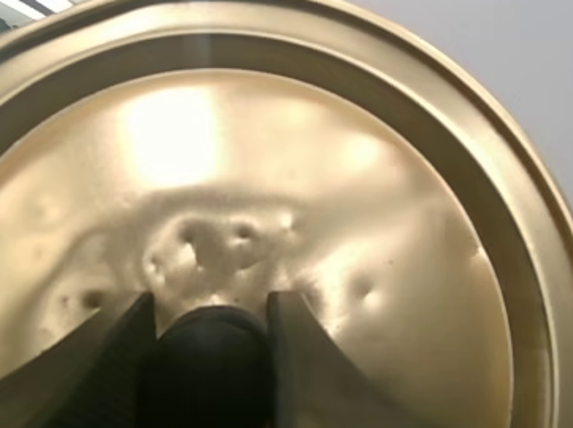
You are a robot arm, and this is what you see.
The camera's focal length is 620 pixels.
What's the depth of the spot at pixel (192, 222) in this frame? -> 13.6cm
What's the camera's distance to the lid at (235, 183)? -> 13.9cm
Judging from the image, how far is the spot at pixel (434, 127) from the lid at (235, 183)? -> 4.7cm
